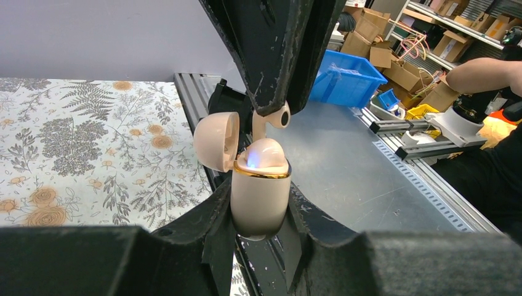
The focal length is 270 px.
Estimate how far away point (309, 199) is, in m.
0.510
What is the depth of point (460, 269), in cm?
3.1
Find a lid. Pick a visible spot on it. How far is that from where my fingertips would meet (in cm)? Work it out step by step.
Where the fingertips would meet: at (258, 184), depth ~ 14.9 cm
Lid: at (216, 132), depth ~ 10.1 cm
Forward = object depth - fingertip depth = 10.1 - 14.9 = -4.8 cm
Right of the fingertips ~ -1.5 cm
Down from the fingertips ~ -2.6 cm
Distance = sqrt(forward**2 + right**2 + down**2) = sqrt((-4.8)**2 + (-1.5)**2 + (-2.6)**2) = 5.7 cm
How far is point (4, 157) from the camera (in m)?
0.408
